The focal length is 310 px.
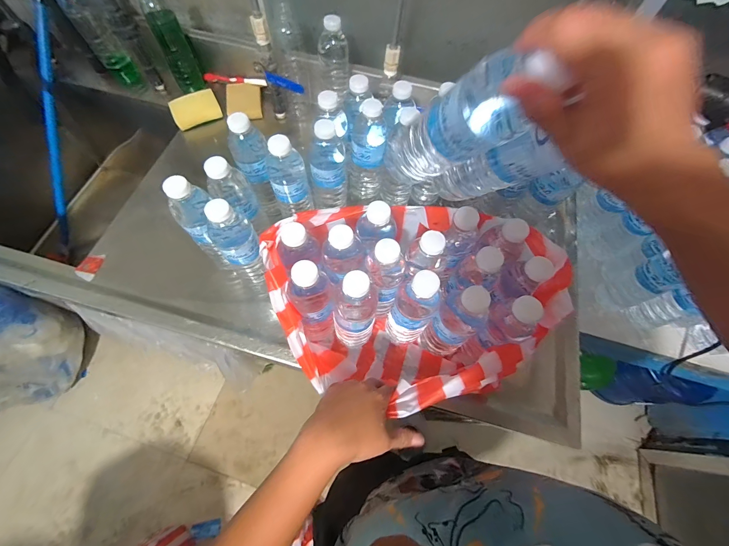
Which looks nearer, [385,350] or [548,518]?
[548,518]

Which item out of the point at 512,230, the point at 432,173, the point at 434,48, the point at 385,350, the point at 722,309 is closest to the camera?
the point at 722,309

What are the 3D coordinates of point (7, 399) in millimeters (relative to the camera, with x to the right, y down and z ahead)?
(-1287, 455, 1128)

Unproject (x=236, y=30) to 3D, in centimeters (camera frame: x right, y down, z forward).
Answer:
(-31.7, -60.2, 77.6)

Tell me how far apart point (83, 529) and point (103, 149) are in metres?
1.30

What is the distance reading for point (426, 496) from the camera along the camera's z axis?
0.30 m

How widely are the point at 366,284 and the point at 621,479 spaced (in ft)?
4.87

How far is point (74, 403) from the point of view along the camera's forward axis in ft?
3.99

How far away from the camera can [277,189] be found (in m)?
0.51

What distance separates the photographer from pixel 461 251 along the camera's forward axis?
459 millimetres

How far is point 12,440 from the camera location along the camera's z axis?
117.7 cm

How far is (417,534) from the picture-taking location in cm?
25.3

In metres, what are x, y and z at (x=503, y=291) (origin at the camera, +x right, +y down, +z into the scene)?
(0.190, 0.026, 0.429)

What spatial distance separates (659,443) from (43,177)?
225.1 centimetres

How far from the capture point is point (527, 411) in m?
0.50

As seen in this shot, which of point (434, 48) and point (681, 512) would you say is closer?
point (434, 48)

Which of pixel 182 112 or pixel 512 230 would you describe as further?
pixel 182 112

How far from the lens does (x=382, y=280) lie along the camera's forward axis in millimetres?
442

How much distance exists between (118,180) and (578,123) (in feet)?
4.58

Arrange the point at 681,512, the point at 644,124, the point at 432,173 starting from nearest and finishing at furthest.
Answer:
1. the point at 644,124
2. the point at 432,173
3. the point at 681,512

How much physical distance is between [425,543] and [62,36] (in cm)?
128.6

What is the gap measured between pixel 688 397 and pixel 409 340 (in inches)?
45.04

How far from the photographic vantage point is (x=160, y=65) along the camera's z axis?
2.379 ft
